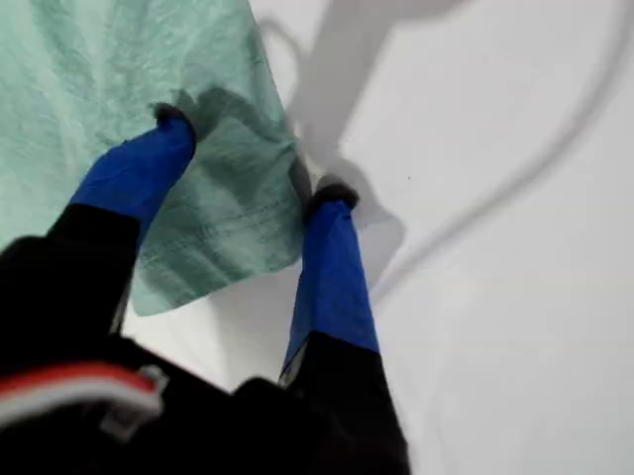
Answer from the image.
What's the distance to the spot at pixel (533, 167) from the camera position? approximately 146 mm
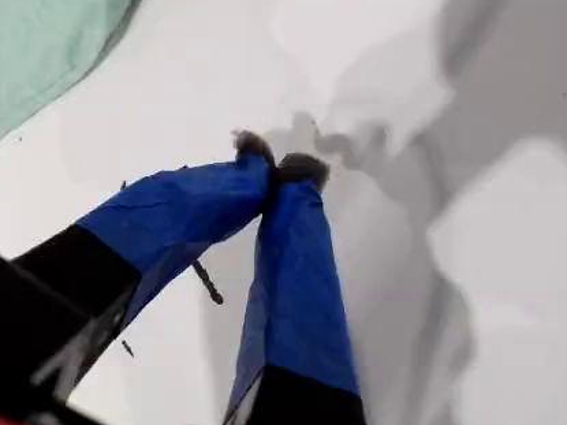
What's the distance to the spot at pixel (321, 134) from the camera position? approximately 162 mm
